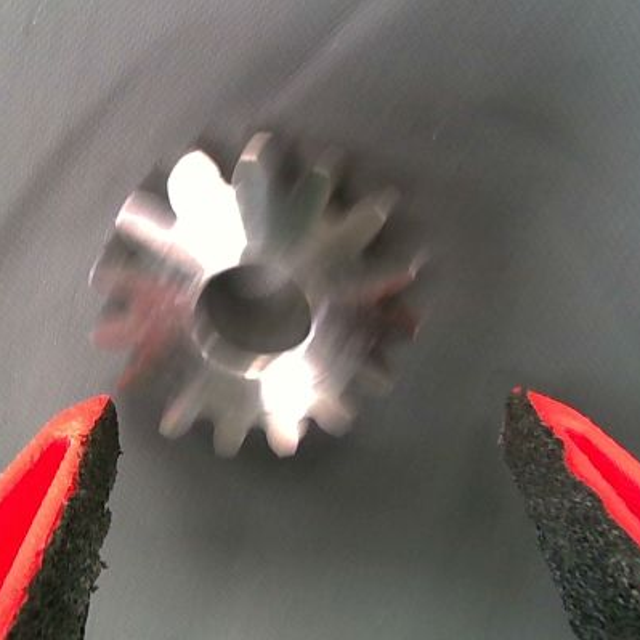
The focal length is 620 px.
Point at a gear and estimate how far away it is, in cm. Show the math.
Pixel: (244, 279)
Edges: (116, 234), (380, 354)
Span in the image = sqrt((380 - 116)^2 + (354 - 234)^2) = 290 px
Real span ≈ 4.7 cm
Distance = focal length * real span / span in the image = 620 * 4.7 / 290 = 10.0 cm
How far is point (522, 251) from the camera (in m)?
0.101
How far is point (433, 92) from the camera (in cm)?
9.3
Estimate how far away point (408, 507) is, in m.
0.121
